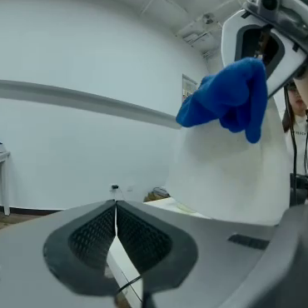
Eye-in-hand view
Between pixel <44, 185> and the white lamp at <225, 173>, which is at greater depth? pixel <44, 185>
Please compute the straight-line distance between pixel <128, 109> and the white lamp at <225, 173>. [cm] 156.6 cm
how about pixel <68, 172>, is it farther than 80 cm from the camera yes
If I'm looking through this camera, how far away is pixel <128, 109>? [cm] 153.7 cm
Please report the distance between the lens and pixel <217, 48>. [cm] 209.6 cm
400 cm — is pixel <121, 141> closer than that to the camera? yes
